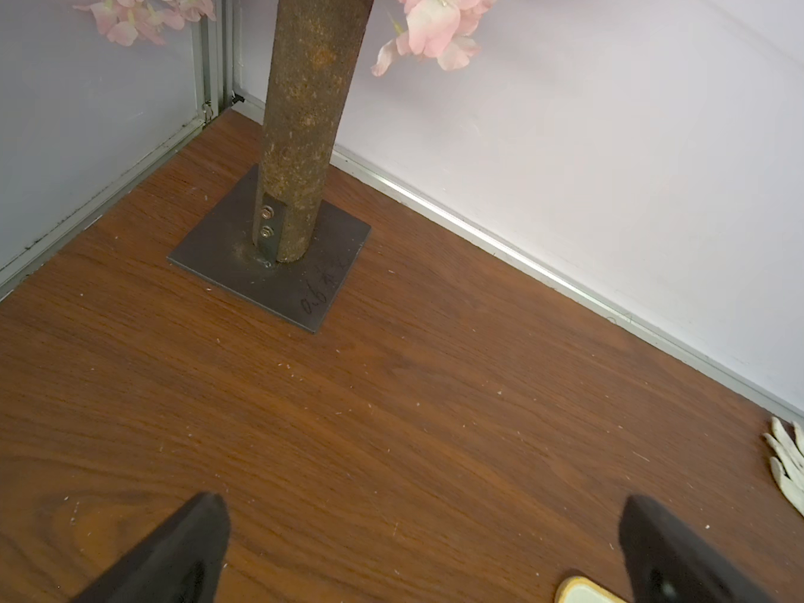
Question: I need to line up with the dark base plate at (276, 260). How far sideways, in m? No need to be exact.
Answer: 0.14 m left

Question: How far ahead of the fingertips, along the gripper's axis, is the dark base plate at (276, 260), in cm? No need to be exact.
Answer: 28 cm

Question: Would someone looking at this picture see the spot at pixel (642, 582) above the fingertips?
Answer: no

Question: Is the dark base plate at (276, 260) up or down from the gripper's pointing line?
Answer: down

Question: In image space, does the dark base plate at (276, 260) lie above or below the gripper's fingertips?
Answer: above

